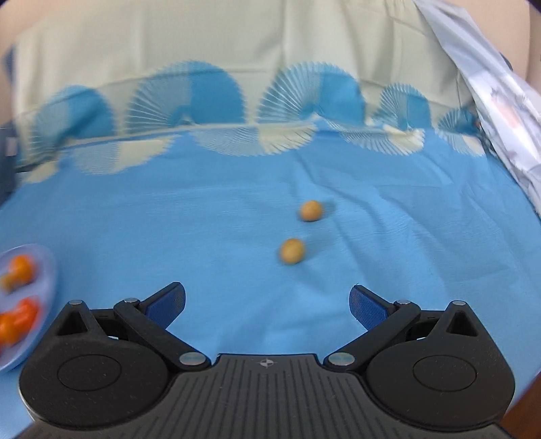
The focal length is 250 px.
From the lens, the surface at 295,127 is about 0.51 m away.
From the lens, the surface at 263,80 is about 0.48 m away.
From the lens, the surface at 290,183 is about 0.36 m away.
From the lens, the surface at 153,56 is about 0.40 m away.
